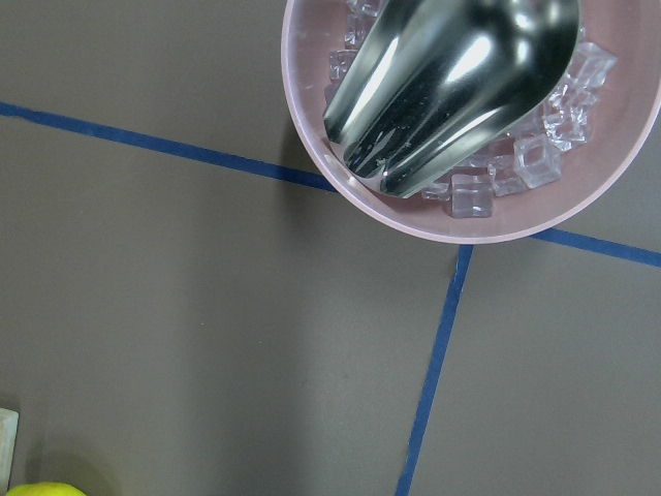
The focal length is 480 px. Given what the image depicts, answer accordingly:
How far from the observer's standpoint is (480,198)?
30.1 centimetres

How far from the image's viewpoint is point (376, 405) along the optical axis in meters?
0.37

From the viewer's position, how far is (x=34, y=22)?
0.35m

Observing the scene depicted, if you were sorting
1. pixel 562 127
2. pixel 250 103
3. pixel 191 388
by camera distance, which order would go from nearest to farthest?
pixel 562 127 → pixel 250 103 → pixel 191 388

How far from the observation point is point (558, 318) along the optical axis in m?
0.35

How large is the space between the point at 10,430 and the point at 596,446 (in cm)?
45.7

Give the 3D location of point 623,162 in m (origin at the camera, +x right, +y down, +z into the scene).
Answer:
(0.155, -0.045, 0.254)

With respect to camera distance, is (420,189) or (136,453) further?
(136,453)

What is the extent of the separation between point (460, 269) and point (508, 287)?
0.126 feet

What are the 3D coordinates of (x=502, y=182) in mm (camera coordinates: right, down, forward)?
(108, -41, 303)

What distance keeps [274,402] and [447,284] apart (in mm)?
161

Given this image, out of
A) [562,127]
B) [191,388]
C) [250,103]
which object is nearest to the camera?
[562,127]

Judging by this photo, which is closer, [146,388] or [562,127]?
[562,127]

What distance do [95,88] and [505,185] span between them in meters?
0.30

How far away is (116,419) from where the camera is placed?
0.38m

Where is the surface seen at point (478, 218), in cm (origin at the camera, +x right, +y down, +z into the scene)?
(9.2, -1.7, 29.8)

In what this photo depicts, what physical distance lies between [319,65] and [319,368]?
217 millimetres

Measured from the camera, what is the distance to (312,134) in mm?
266

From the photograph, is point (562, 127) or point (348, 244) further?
point (348, 244)

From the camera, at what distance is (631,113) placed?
0.879ft

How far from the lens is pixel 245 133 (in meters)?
0.35

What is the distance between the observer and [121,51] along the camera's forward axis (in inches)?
13.82

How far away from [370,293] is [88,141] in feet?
0.79
